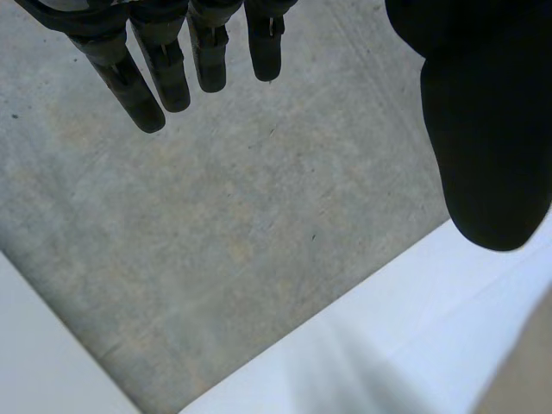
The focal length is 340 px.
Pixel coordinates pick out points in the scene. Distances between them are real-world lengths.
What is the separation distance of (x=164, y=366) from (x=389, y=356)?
1.069ft

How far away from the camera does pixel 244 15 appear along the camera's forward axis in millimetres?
458

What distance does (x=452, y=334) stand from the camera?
14.40 inches

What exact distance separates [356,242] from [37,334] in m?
0.465

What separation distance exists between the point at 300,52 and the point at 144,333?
0.462m

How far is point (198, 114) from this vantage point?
0.467 m

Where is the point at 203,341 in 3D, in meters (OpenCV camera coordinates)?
(-0.110, 0.198, 0.504)

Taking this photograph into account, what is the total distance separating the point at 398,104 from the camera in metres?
0.491

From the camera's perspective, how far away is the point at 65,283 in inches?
18.74

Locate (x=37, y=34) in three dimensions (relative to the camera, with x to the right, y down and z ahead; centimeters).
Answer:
(-31.2, -22.9, 43.8)

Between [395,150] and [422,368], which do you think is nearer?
[422,368]

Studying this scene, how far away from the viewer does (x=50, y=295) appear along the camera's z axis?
0.476 m

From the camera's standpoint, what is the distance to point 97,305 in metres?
0.484

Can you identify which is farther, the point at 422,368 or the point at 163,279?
the point at 163,279

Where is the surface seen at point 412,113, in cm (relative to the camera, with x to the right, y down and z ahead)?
(19.9, -14.2, 49.5)

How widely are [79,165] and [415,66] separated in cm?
49.4

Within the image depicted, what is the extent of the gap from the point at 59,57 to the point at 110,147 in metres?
0.131

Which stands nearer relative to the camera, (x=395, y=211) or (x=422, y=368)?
(x=422, y=368)

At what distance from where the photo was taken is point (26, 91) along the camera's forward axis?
444 millimetres

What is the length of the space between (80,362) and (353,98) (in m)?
0.541

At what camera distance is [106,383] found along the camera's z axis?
0.487 meters
